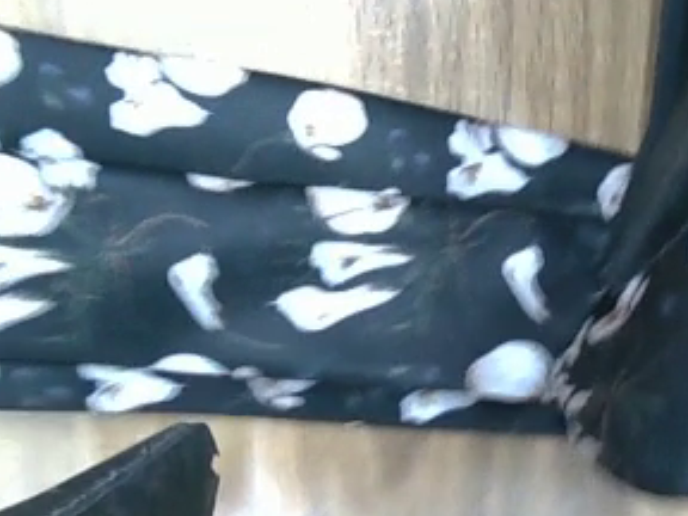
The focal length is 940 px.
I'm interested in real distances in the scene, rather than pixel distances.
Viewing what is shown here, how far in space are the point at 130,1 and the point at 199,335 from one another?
0.186ft

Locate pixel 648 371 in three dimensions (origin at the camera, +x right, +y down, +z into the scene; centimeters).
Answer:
(4.2, 1.6, 12.4)

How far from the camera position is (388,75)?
0.167 meters

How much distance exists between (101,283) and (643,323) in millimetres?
87

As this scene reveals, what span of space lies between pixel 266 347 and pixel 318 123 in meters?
0.039

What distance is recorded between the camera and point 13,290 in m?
0.159

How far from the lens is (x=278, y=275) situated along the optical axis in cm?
15.9

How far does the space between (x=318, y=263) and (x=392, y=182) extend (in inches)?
0.73

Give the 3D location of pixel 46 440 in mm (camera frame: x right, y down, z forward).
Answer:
(-52, 33, 176)

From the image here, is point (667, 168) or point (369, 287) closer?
point (667, 168)

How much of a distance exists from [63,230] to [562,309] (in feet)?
0.273

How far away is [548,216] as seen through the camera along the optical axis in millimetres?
162

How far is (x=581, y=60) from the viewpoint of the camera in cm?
16.7

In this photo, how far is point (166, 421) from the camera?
17.4cm

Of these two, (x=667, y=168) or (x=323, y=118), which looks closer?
(x=667, y=168)

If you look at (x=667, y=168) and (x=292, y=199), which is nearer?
(x=667, y=168)

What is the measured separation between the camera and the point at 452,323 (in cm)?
16.1

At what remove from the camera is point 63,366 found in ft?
0.538

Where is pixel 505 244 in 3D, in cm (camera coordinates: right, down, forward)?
(2.8, -0.2, 16.1)

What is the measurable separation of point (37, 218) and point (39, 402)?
0.031 metres

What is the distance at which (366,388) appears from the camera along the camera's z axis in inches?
6.52
